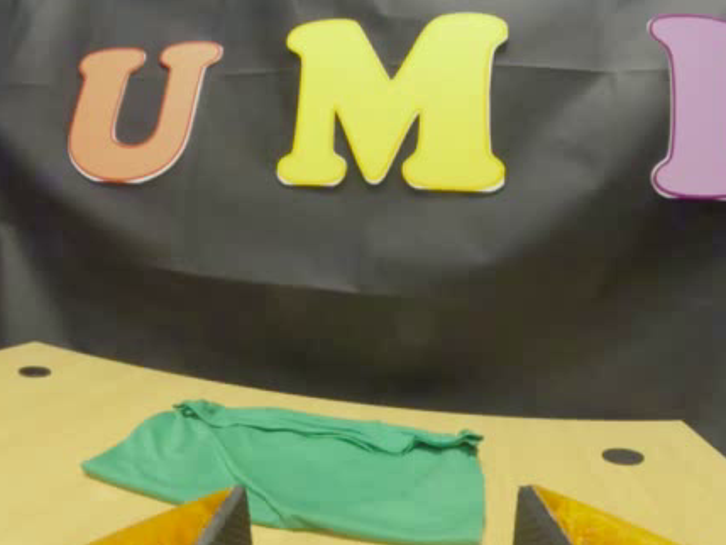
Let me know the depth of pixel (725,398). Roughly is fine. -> 640 mm.
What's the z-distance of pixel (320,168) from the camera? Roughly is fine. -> 806 mm.
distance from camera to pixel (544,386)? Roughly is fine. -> 741 mm.
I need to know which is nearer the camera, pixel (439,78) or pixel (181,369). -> Pixel (439,78).
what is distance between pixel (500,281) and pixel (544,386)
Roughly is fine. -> 189 mm.
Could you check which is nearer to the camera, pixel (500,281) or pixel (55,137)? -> Pixel (500,281).
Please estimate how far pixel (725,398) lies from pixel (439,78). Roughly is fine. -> 692 mm.
